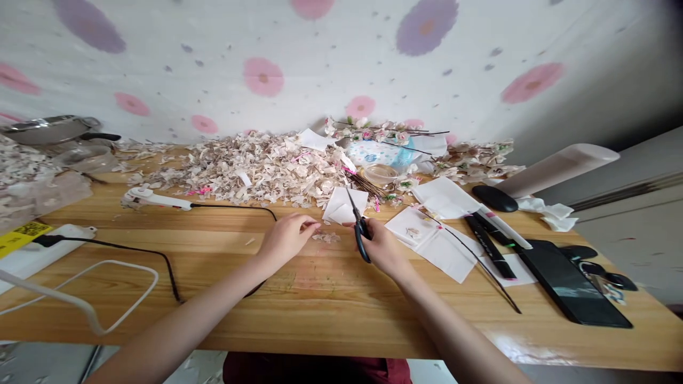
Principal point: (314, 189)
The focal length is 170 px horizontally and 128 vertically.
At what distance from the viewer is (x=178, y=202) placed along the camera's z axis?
0.373m

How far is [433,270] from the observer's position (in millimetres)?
301

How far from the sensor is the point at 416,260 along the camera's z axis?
0.311 metres

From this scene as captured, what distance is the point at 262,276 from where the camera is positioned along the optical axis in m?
0.234

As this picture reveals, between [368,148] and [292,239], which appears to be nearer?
[292,239]

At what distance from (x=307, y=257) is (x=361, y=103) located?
498 mm

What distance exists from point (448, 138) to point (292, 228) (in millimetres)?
596

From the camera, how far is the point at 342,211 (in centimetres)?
37.6

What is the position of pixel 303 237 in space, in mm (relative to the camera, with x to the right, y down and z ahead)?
(-18, 109, 286)

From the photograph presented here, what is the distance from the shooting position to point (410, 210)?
388 mm

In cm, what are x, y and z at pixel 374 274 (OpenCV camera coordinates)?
(10.7, 20.1, 29.9)

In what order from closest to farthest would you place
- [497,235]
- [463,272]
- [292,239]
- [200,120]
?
[292,239] → [463,272] → [497,235] → [200,120]

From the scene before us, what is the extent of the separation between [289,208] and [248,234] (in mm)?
110

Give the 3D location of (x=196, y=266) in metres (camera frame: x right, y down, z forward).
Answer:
(-0.215, 0.187, 0.307)

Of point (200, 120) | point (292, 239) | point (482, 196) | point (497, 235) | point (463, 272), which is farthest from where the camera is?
point (200, 120)

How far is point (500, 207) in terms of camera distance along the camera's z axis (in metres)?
0.391

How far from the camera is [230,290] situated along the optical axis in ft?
0.738

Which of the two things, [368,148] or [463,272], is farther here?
[368,148]

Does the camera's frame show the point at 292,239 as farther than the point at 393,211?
No

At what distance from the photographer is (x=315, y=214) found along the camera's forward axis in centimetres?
38.2

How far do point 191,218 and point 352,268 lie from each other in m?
0.363

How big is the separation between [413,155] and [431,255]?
324 mm

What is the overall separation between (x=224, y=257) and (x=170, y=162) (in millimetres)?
437
